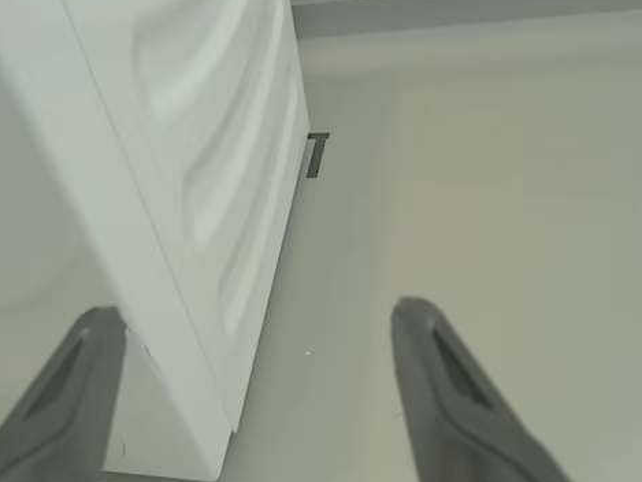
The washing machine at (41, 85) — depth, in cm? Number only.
25.7
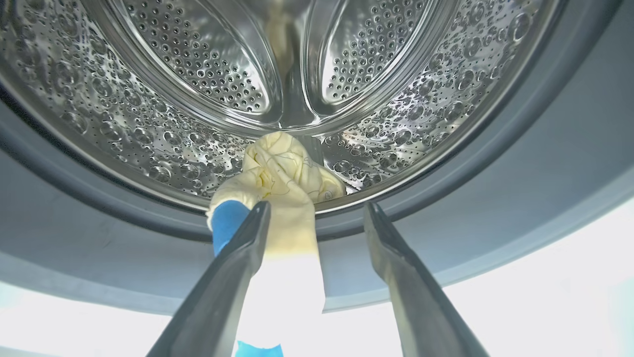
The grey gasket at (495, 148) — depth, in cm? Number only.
14.2
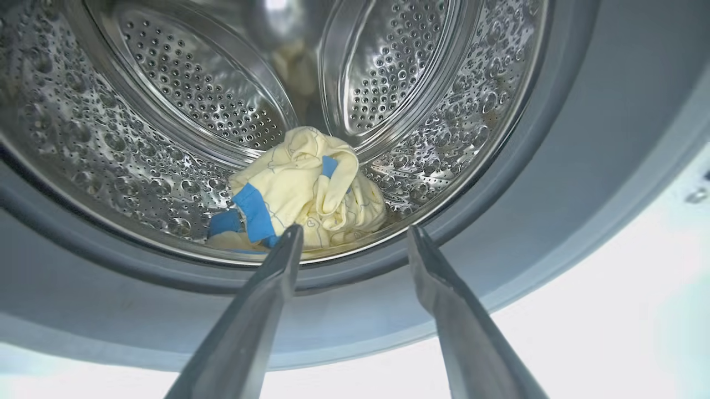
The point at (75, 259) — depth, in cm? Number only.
15.5
